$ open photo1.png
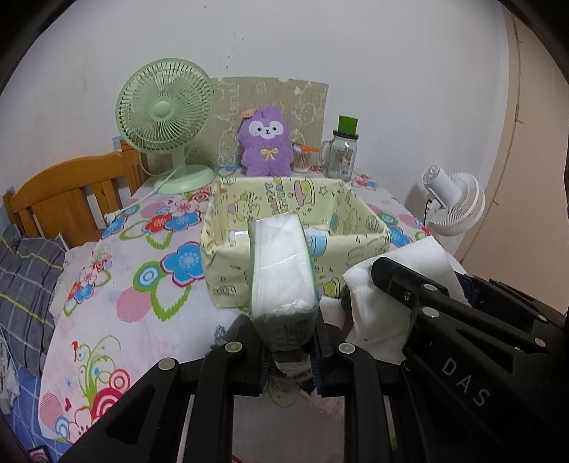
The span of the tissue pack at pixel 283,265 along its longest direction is 5.9 centimeters.
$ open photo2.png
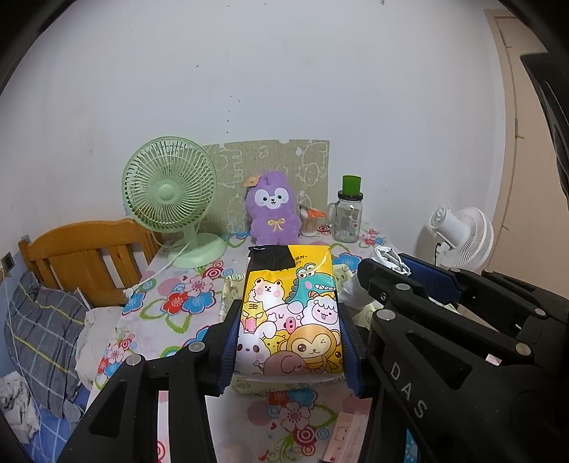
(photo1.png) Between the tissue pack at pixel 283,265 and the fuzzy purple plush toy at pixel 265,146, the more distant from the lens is the fuzzy purple plush toy.
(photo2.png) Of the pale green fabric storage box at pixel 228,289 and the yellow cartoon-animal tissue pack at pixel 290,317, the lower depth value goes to the yellow cartoon-animal tissue pack.
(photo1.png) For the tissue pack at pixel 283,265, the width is 2.2 centimeters.
